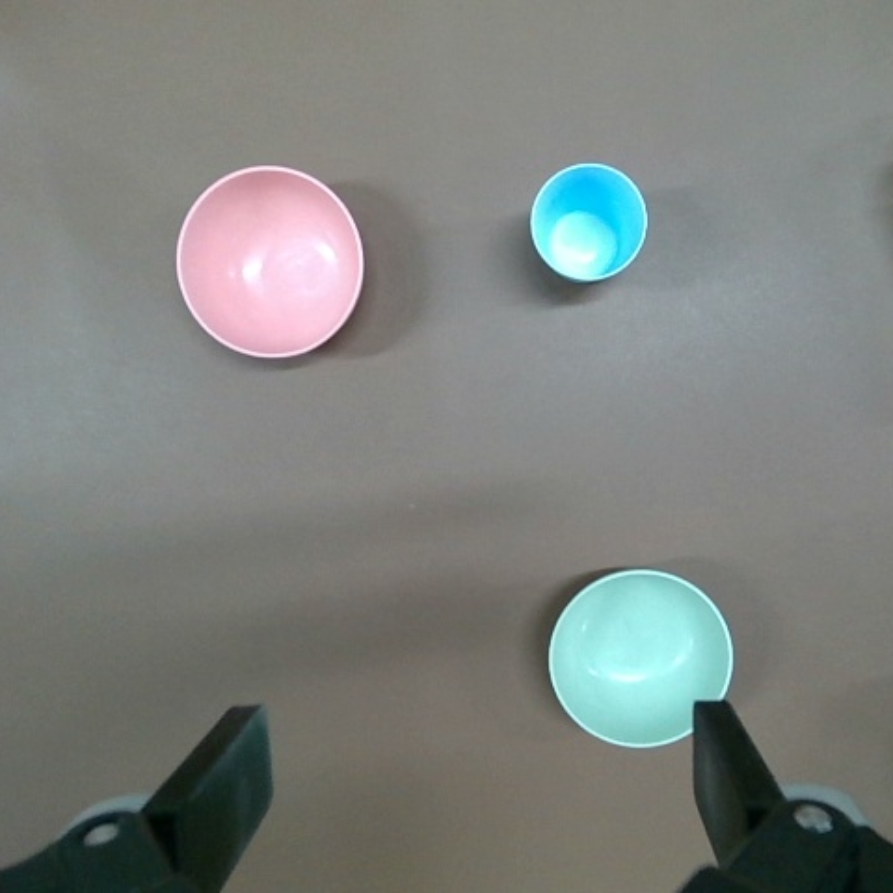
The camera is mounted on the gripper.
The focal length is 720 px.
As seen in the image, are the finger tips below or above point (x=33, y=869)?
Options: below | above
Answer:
above
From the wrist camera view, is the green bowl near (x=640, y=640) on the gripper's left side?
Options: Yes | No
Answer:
No
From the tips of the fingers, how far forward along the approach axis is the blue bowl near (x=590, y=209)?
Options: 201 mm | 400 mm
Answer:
400 mm
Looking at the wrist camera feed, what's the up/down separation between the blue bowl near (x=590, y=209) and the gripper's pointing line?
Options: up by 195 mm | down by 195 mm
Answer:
up by 195 mm
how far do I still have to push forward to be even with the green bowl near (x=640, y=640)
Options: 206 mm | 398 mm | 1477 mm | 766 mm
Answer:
398 mm
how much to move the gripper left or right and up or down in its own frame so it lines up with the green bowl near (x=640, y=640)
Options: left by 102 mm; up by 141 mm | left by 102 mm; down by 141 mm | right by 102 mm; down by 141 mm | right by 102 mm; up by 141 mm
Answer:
right by 102 mm; down by 141 mm
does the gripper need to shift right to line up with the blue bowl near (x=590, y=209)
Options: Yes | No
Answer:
Yes
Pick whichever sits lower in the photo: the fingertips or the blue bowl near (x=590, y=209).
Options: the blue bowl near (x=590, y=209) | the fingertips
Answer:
the fingertips
